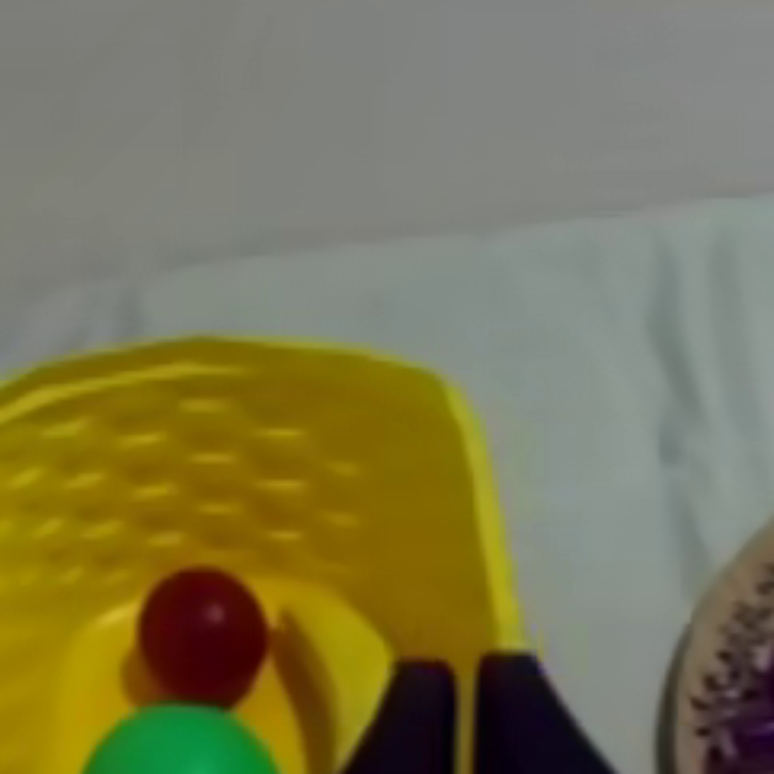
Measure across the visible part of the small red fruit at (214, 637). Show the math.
True size ≈ 4.7 cm
Opposite edges: (139, 621), (267, 649)
Size in the image = sqrt((267 - 139)^2 + (649 - 621)^2) = 131 px
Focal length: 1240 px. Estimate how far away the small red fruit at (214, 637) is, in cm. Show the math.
Depth = focal length * true size / size in the image = 1240 * 4.7 / 131 = 44.5 cm
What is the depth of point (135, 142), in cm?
65.5
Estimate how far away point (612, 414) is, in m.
0.567
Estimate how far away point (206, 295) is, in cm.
68.1
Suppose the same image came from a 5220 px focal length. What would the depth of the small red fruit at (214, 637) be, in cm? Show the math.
Depth = focal length * true size / size in the image = 5220 * 4.7 / 131 = 187.3 cm
